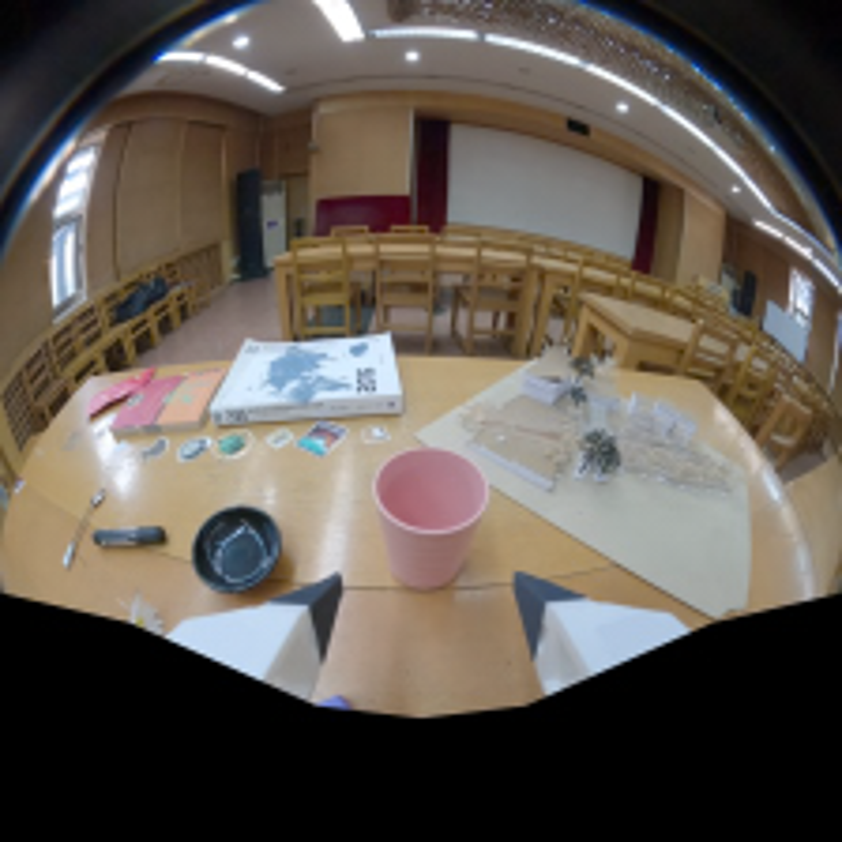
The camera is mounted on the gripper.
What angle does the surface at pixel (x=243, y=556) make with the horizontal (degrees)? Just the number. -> 2
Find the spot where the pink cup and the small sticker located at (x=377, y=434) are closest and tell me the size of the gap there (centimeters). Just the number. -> 14.1
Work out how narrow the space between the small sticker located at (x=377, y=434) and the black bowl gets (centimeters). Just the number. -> 16.7
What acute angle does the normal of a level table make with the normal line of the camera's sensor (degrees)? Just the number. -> 53
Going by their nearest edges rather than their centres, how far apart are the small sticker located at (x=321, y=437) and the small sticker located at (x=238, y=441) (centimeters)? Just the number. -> 7.3
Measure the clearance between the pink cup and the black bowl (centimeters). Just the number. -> 9.2
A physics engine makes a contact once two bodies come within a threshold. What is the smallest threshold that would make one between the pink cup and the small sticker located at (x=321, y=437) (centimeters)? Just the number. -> 15.4
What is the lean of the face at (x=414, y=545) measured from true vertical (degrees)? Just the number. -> 6
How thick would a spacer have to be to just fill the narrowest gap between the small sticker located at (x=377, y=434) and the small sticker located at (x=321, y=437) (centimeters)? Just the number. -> 2.4
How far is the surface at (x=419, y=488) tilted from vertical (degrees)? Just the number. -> 9
